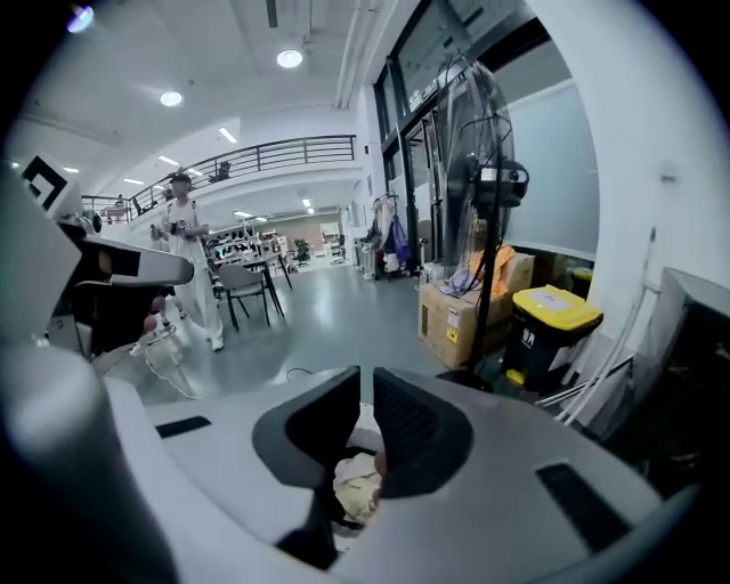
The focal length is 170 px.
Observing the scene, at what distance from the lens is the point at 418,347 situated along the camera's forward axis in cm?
131.9

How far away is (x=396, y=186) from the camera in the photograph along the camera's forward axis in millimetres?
3193

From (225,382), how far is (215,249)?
4700mm

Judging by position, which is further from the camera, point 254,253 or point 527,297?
point 254,253

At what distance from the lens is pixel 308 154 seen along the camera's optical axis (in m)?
3.971

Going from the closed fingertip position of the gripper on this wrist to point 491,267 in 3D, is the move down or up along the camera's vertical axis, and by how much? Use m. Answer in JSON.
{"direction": "up", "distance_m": 0.117}

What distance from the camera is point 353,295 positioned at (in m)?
2.603

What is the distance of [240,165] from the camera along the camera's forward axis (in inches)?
141.03

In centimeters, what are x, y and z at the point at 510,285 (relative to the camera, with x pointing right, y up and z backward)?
(90.6, -0.7, -91.5)

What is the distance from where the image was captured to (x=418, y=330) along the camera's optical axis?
141.6cm

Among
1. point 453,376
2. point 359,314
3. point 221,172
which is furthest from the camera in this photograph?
point 221,172

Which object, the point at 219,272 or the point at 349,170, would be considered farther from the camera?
the point at 349,170

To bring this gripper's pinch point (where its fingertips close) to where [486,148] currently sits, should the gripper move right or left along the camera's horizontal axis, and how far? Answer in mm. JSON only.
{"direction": "right", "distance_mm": 380}

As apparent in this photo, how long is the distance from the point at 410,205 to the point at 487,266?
2.594 m

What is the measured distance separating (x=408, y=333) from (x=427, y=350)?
27.8cm

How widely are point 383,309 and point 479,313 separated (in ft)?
4.750

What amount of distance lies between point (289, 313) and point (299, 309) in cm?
15.2

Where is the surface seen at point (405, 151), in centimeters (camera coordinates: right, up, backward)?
(64.5, 228.8, -248.9)

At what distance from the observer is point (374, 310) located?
81.02 inches

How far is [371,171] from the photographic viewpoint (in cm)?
349.6

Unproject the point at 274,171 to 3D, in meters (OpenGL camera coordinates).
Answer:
(-2.414, 2.921, -3.669)

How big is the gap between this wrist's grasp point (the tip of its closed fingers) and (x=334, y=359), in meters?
1.325

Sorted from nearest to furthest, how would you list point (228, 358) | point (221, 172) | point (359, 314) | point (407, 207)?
point (228, 358), point (359, 314), point (407, 207), point (221, 172)

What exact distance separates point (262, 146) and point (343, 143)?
228.6 cm

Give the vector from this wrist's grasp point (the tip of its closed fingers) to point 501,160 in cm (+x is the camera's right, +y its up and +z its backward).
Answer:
(41.1, 43.0, -26.8)

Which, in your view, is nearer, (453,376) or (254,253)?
(453,376)

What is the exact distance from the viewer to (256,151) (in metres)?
3.563
